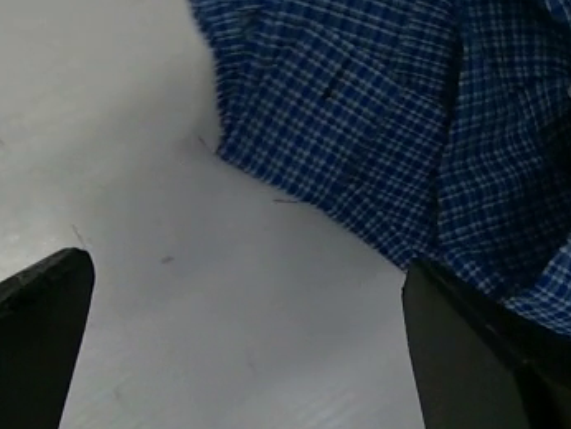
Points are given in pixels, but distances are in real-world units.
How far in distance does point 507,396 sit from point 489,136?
0.664 feet

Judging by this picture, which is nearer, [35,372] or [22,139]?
[35,372]

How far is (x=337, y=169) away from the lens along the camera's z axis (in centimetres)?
27.2

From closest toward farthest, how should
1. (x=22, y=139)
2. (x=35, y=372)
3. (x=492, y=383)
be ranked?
(x=492, y=383)
(x=35, y=372)
(x=22, y=139)

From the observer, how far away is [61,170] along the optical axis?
0.865 feet

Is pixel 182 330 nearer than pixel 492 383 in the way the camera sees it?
No

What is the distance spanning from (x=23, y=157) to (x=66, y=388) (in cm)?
15.0

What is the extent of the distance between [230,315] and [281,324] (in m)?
0.023

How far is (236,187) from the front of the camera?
0.911 ft

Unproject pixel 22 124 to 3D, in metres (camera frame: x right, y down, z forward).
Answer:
(-0.107, -0.037, 0.260)

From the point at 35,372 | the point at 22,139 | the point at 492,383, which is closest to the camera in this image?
the point at 492,383

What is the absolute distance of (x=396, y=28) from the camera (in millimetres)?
265

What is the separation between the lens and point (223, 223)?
278 mm

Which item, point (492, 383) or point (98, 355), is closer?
point (492, 383)

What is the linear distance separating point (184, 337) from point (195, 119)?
0.093 meters

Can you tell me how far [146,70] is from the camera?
268mm

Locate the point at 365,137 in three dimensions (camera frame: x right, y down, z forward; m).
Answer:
(0.033, -0.032, 0.271)

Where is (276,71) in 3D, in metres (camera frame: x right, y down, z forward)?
(-0.004, -0.059, 0.264)

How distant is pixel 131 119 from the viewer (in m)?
0.268

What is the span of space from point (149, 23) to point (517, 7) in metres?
0.153

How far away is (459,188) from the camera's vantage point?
0.269 m

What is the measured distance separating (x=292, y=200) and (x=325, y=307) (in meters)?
0.050

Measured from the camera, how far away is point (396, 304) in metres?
0.294
